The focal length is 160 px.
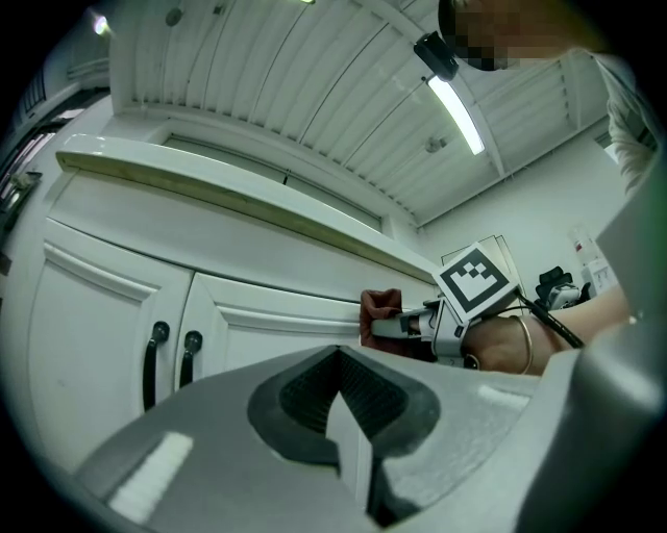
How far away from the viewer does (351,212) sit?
2336 millimetres

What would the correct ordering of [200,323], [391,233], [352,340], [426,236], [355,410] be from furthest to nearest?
[426,236], [391,233], [352,340], [200,323], [355,410]

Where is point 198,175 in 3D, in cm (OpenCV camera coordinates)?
(-16.9, -11.5, 14.3)

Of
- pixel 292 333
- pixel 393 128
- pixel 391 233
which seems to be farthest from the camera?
pixel 391 233

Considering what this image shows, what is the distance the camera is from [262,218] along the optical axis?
0.208 meters

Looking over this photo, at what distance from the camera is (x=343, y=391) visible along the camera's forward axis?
0.316 ft

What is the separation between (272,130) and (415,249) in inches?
114.89

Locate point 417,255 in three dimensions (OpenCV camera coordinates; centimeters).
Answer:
(22.3, -3.2, 39.2)

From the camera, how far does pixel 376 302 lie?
23.7 centimetres

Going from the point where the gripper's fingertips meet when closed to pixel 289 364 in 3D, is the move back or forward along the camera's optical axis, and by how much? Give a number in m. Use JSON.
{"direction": "back", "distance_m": 0.034}

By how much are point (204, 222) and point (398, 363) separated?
0.247 meters

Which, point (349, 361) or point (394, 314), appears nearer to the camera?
point (349, 361)

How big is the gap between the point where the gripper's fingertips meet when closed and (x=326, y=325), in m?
0.111

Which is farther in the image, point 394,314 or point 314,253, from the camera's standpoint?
point 314,253

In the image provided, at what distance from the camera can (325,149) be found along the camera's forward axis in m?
1.879

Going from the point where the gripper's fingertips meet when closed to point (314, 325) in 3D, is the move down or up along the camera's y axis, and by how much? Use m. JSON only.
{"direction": "down", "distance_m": 0.026}

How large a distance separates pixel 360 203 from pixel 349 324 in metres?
2.514

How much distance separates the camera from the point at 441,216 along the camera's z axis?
2.649 meters

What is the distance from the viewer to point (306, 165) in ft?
6.121

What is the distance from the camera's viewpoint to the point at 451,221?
2.415 metres

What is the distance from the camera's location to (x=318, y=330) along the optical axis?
0.209m

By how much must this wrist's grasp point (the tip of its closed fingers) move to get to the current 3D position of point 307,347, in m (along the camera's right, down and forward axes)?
(-0.043, 0.053, 0.084)

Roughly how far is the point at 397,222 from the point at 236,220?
9.296ft

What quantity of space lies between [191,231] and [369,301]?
0.260 metres

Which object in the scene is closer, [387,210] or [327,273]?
[327,273]

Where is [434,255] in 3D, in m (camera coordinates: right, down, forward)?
(1.803, -0.215, 2.555)

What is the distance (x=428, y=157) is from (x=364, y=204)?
123.1 cm
